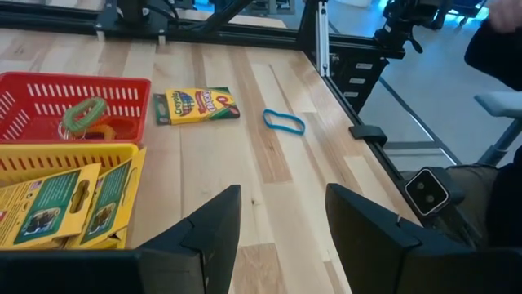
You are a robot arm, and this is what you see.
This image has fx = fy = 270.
Of the red basket near (38, 95) and the yellow-and-green crayon box near (44, 202), the object farther from the gripper's fingertips is the red basket.
The sideways direction that takes the gripper away from the yellow basket near (29, 162) is right.
the on-screen vertical direction for getting the red basket near (38, 95) to the yellow basket near (29, 162) is down
